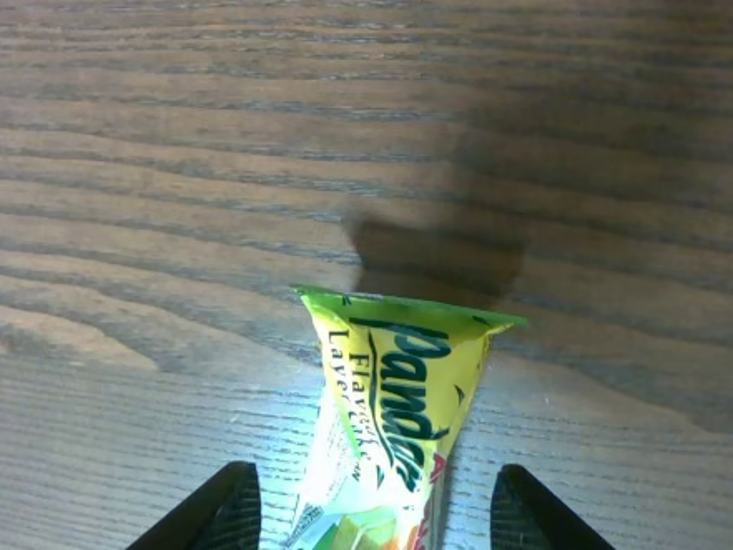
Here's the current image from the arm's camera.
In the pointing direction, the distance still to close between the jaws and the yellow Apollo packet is 3.5 cm.
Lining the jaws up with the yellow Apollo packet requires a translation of 0.9 cm to the right and 0.9 cm up.
